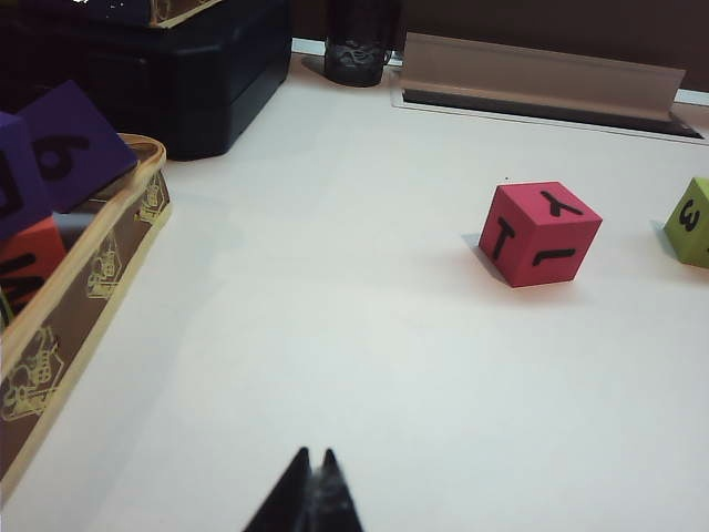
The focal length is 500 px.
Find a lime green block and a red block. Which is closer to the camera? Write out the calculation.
Lime green block: pixel (688, 224), depth ≈ 38.9 cm
Red block: pixel (540, 229), depth ≈ 31.1 cm
Comparison: 31.1 < 38.9
Closer to the camera: red block
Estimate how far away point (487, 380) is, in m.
0.271
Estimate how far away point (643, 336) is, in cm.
31.6
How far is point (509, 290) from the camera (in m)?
0.335
